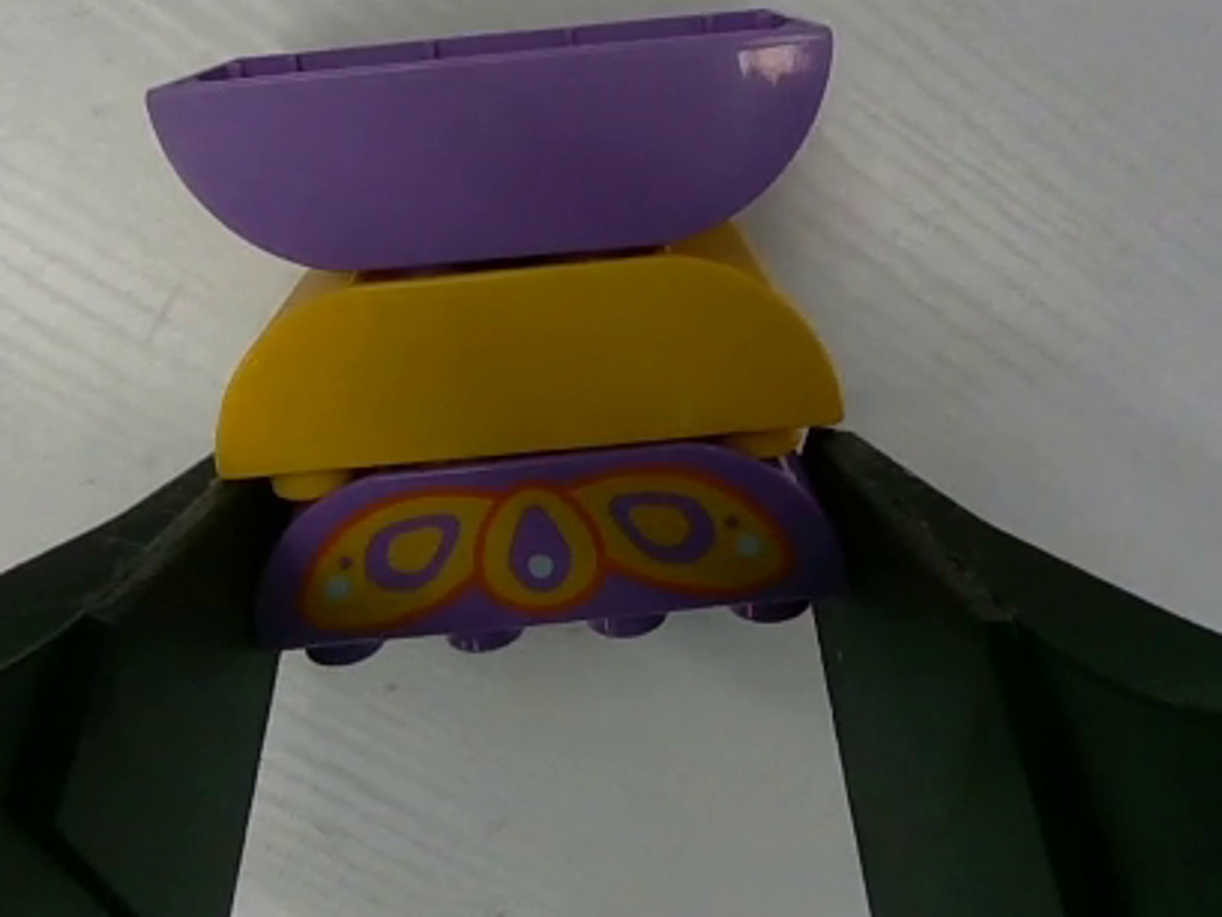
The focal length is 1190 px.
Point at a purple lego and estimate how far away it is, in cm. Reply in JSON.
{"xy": [600, 136], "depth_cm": 11.0}
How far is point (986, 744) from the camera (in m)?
0.083
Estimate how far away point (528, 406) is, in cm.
11.8
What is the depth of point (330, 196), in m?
0.112
